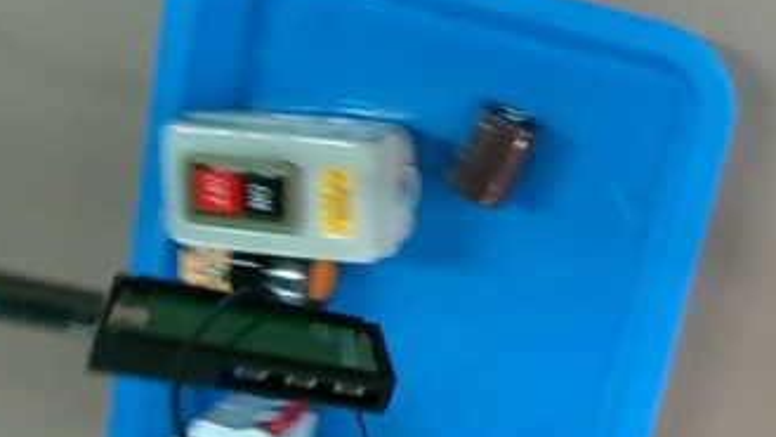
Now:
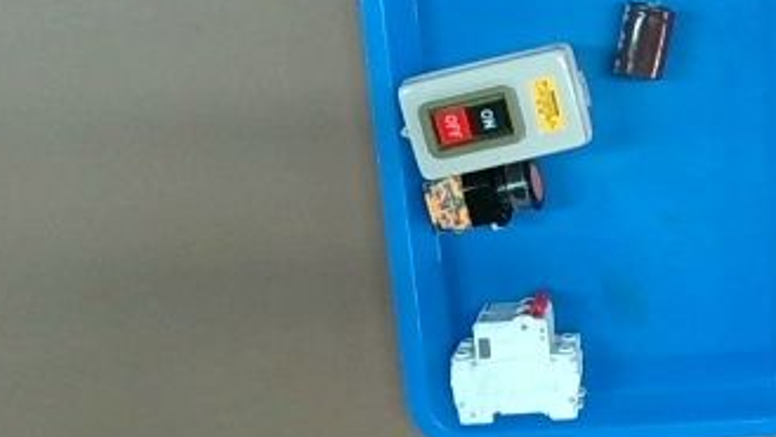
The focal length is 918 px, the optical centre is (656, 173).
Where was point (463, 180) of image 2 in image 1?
[228, 252]
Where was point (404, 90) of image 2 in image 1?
[172, 127]
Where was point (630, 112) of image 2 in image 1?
[462, 229]
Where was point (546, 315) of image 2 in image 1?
[289, 435]
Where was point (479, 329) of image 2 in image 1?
[200, 429]
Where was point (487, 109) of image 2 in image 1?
[261, 185]
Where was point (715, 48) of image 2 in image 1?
[584, 188]
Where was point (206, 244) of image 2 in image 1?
out of view
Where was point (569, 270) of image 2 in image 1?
hidden
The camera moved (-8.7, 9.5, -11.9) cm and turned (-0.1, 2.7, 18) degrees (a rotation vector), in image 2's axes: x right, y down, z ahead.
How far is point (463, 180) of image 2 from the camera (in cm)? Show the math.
Same point in image 1: (228, 252)
Lens distortion: small
Corrected for the turn = (228, 252) rotated by (0.1, -2.7, -18) degrees = (222, 390)
Parallax in x = 222 − 463 = -241 px
Pixels from centre = 222 − 656 = -434 px
Depth = (focal length × move right − pixels from centre × move ahead) / parallax = (918 × (-8.7) − (-434) × (-11.9)) / (-241) = (-7986.6 − 5164.6) / (-241) = -13151.2 / (-241) = 54.6 cm
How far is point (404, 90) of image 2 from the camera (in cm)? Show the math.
Same point in image 1: (172, 127)
Lens distortion: small
Corrected for the turn = (172, 127) rotated by (0.1, -2.7, -18) degrees = (126, 287)
Parallax in x = 126 − 404 = -278 px
Pixels from centre = 126 − 656 = -530 px
Depth = (focal length × move right − pixels from centre × move ahead) / parallax = (918 × (-8.7) − (-530) × (-11.9)) / (-278) = (-7986.6 − 6307) / (-278) = -14293.6 / (-278) = 51.4 cm
